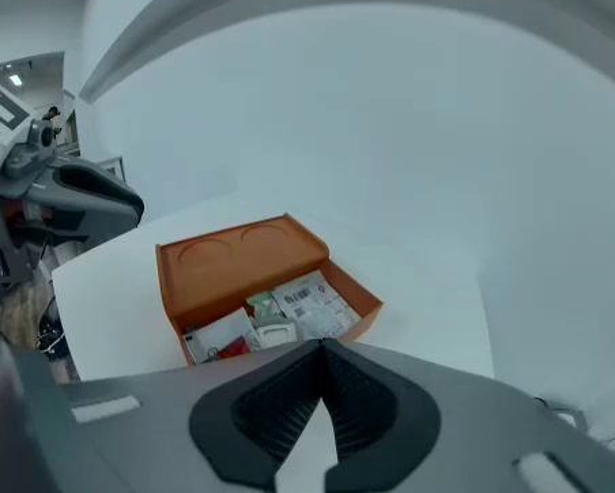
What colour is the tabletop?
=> The tabletop is white.
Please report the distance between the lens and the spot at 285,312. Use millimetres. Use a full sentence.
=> The spot at 285,312 appears at a camera distance of 279 mm.
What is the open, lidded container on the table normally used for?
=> Storing small items
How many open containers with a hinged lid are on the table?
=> One
